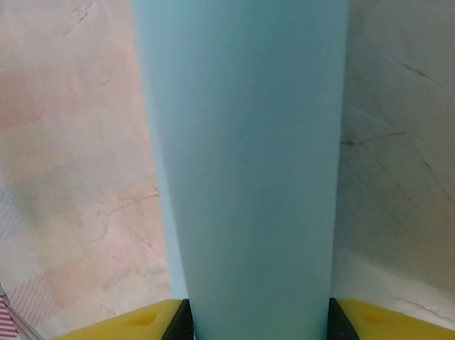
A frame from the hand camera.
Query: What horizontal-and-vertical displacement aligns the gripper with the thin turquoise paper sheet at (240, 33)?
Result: Jog 0.00 meters to the left and 0.07 meters up.
